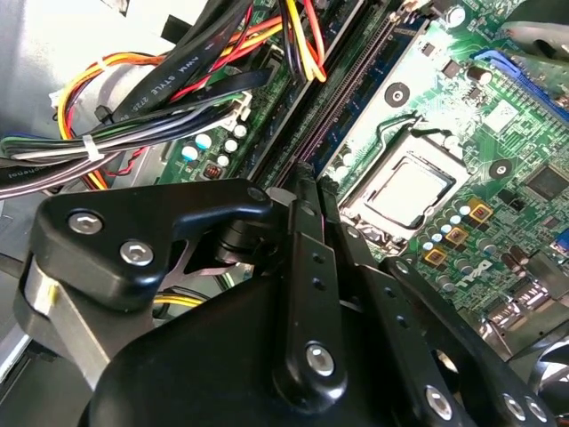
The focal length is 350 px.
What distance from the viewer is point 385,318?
8.2 cm

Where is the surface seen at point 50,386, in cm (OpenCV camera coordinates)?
(-13.1, 9.8, 19.6)

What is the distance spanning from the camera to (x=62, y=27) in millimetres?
168

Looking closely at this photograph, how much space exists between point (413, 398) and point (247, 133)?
0.432 ft

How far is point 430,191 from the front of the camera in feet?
0.623

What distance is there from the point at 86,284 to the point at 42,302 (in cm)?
1.4

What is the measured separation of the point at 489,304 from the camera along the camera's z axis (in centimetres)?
24.5

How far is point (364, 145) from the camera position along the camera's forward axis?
7.03 inches

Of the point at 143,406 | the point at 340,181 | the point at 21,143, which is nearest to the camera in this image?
the point at 143,406

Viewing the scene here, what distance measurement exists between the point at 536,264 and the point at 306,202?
18.4 cm

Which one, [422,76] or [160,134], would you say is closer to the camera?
[160,134]

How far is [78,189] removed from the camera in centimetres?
16.7

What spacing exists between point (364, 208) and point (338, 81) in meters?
0.070

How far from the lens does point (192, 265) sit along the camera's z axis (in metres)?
0.108

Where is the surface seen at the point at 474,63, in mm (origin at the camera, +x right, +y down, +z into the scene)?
(87, -67, 159)

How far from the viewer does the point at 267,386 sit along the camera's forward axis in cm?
6.2

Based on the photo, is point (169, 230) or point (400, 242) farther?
point (400, 242)

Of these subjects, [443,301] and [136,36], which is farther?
[136,36]

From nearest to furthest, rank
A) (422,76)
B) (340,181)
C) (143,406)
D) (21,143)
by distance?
(143,406) < (21,143) < (422,76) < (340,181)

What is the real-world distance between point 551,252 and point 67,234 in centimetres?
26.0

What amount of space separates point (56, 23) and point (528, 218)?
0.896 ft

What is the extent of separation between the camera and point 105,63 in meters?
0.150

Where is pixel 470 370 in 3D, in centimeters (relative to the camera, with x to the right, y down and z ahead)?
(4.7, 4.0, 8.7)
